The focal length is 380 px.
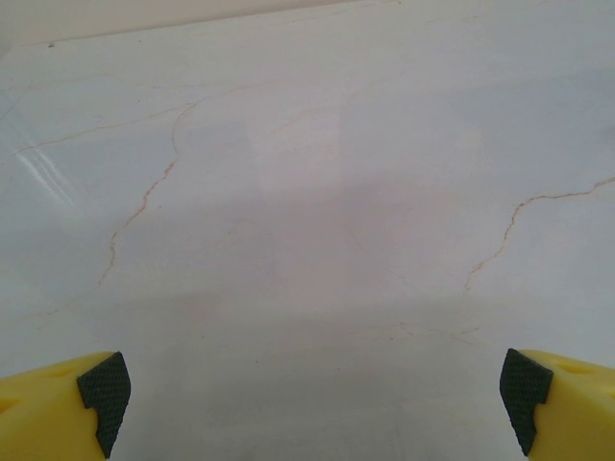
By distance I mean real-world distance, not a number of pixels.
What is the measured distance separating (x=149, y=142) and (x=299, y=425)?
21.3cm

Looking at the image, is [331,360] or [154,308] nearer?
[331,360]

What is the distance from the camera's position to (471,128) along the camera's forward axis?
24.1 cm

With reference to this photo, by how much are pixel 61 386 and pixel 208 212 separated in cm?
15.0

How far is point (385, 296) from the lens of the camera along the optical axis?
173mm

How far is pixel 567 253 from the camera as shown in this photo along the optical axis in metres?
0.177

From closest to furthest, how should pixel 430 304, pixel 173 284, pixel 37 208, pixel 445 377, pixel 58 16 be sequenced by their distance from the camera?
pixel 445 377, pixel 430 304, pixel 173 284, pixel 37 208, pixel 58 16

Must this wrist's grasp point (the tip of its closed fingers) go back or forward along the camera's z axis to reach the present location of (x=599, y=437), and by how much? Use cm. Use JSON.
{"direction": "back", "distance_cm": 3.0}

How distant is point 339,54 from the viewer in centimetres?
31.7

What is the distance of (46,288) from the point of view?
19.4 cm

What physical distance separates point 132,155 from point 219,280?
0.425ft

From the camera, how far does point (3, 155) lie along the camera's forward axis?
274 mm

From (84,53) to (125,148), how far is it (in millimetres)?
182

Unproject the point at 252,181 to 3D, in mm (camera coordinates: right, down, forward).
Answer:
(-34, -29, 229)

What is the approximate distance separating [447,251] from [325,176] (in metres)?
0.083

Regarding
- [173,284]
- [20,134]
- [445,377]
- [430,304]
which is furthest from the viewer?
[20,134]

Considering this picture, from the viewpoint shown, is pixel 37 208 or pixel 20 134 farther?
pixel 20 134

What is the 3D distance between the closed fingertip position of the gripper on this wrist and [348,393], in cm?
6.3

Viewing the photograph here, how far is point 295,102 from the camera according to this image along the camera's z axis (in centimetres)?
27.8

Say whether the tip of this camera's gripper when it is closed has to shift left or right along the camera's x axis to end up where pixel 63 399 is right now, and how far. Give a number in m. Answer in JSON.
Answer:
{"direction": "left", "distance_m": 0.048}

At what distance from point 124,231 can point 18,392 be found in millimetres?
154

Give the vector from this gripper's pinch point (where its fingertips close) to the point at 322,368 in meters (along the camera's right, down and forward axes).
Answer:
(0.004, 0.022, 0.062)

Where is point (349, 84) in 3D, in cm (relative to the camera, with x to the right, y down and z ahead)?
(3.1, -11.0, 28.5)

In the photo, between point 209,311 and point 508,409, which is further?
point 209,311

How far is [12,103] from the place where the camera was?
0.321m

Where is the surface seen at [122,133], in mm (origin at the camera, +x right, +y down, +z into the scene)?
(-136, -71, 275)

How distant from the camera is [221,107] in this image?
283mm
